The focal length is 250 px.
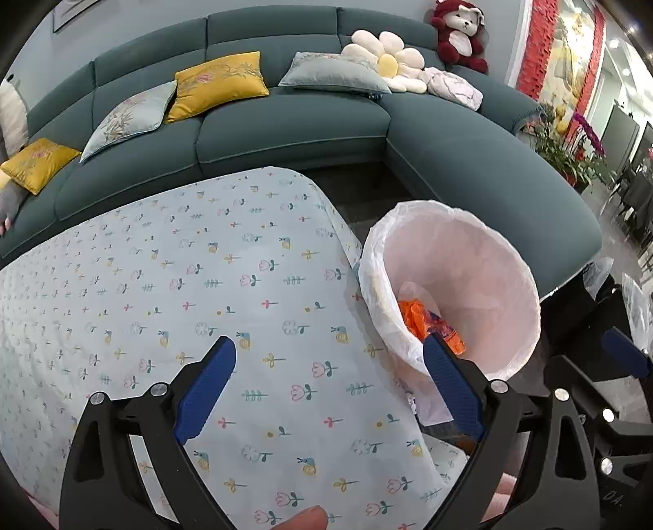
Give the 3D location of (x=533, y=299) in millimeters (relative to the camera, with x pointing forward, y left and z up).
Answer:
(252, -276, -46)

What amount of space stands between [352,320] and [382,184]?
1.025 meters

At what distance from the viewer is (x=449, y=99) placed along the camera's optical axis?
100.2 cm

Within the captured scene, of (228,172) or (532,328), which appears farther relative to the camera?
(228,172)

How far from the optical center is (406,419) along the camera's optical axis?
0.629 ft

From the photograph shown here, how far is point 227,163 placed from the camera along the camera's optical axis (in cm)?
73.2

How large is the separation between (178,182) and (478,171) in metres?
0.919

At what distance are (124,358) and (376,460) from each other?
28.7 centimetres

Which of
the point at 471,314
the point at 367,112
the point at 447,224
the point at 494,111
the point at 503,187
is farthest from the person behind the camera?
the point at 494,111

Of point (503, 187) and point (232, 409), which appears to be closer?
point (232, 409)

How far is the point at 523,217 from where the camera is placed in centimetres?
45.7

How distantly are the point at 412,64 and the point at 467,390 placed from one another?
1.573 metres

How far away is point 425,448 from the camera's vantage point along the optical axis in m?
0.175

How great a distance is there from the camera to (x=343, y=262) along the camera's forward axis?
29.9 cm

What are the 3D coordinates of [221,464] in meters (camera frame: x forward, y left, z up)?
(0.157, 0.094, -0.178)

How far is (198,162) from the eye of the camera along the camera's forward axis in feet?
2.305

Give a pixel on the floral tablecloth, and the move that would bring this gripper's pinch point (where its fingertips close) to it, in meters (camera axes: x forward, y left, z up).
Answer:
(184,285), offset (0.140, 0.174, 0.010)

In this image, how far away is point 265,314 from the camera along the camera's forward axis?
0.255m
